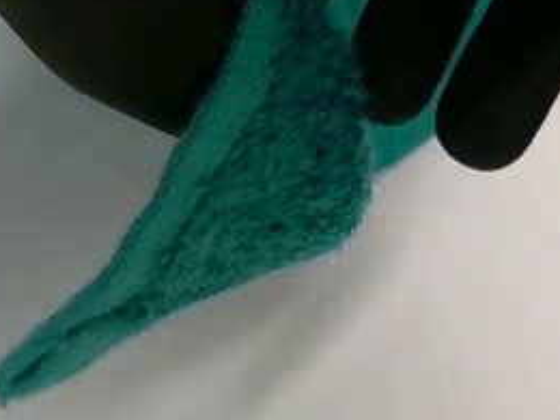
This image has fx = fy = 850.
The camera sees pixel <556, 418> at a depth of thirty-two centimetres.
From the lens, pixel <466, 412> is about thirty centimetres away.
As for pixel <35, 309> and pixel <543, 166>, the farther away is pixel <543, 166>.
Relative to the camera, pixel <136, 406> sits at a depth of twenty-four centimetres.
The distance from the camera to pixel <48, 238> is twenty-four centimetres.
In this image, the depth of pixel <388, 205> is roughly thirty-one centimetres.
